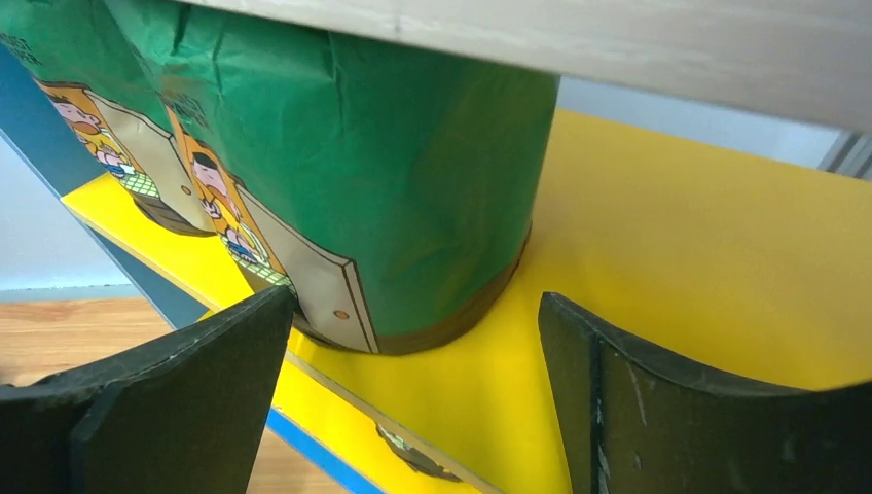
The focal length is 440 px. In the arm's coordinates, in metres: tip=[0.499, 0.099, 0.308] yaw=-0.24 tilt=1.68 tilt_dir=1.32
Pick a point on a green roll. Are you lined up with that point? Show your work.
Green roll: at (361, 141)
Spot straight below the gripper: (419, 326)
Gap right in the picture ~ 0.001 m
Gap up in the picture ~ -0.024 m, after correcting for the viewing angle (in raw pixels, the point is above the landing spot)
Picture right, in the arm's axes = (cos(yaw), sin(yaw)) = (cos(-0.24), sin(-0.24)) = (0.971, -0.238)
Picture up, in the arm's axes = (-sin(yaw), cos(yaw)) = (0.238, 0.971)
Move = gap right * picture right + gap up * picture up = 0.001 * (0.971, -0.238) + (-0.024) * (0.238, 0.971) = (-0.005, -0.024) m
New position = tip + move = (0.499, 0.099) + (-0.005, -0.024) = (0.494, 0.075) m
Distance to move = sqrt((-0.005)**2 + (-0.024)**2) = 0.025 m
Lined up (within 0.02 m)? 0.025 >= 0.02, so no
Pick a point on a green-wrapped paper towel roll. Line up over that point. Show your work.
Green-wrapped paper towel roll: at (62, 36)
Spot straight below the gripper: (419, 326)
Gap right in the picture ~ -0.095 m
Gap up in the picture ~ 0.040 m
Picture right, in the arm's axes = (cos(yaw), sin(yaw)) = (cos(-0.24), sin(-0.24)) = (0.971, -0.238)
Picture up, in the arm's axes = (-sin(yaw), cos(yaw)) = (0.238, 0.971)
Move = gap right * picture right + gap up * picture up = -0.095 * (0.971, -0.238) + 0.040 * (0.238, 0.971) = (-0.083, 0.061) m
New position = tip + move = (0.499, 0.099) + (-0.083, 0.061) = (0.416, 0.160) m
Distance to move = sqrt((-0.083)**2 + 0.061**2) = 0.103 m
Lined up to begin with (within 0.02 m)? 0.103 >= 0.02, so no
